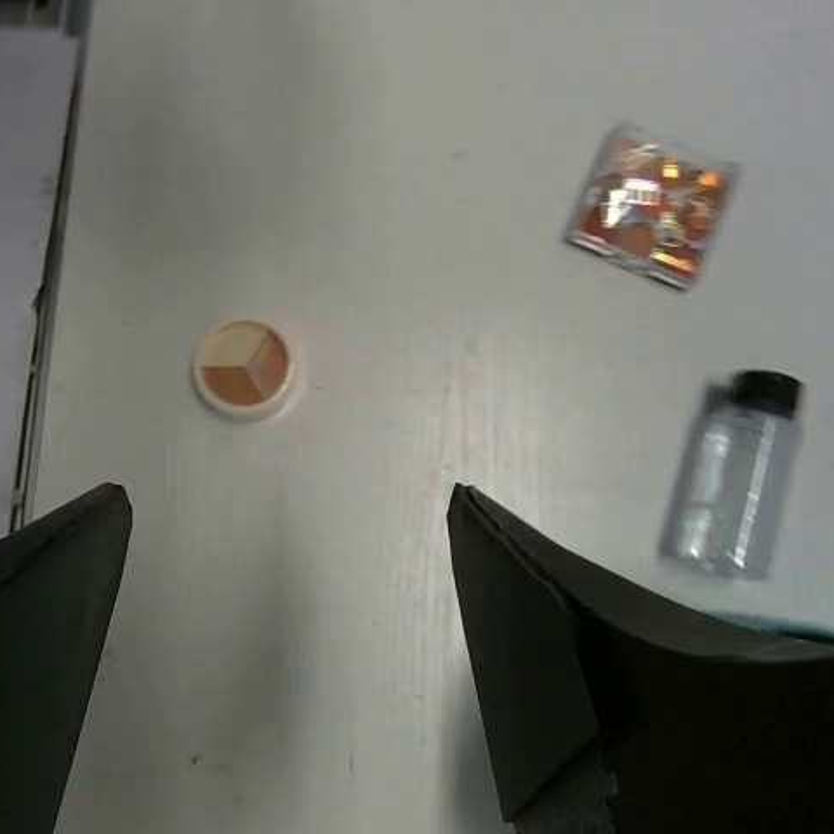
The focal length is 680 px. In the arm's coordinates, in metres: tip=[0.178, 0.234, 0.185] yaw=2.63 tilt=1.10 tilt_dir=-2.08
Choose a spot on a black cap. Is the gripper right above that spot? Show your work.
Black cap: at (770, 391)
Spot straight below the gripper: (301, 539)
Gap right in the picture ≈ 0.206 m
Gap up in the picture ≈ 0.065 m
Picture right, in the arm's axes = (cos(yaw), sin(yaw)) = (cos(2.63), sin(2.63)) = (-0.872, 0.490)
Picture up, in the arm's axes = (-sin(yaw), cos(yaw)) = (-0.490, -0.872)
Move = gap right × picture right + gap up × picture up = 0.206 × (-0.872, 0.490) + 0.065 × (-0.490, -0.872) = (-0.211, 0.044) m
Goal = tip + move = (0.178, 0.234) + (-0.211, 0.044) = (-0.033, 0.278) m
Length of the move = √((-0.211)² + 0.044²) = 0.216 m
Lined up (within 0.02 m)? 0.216 ≥ 0.02, so no
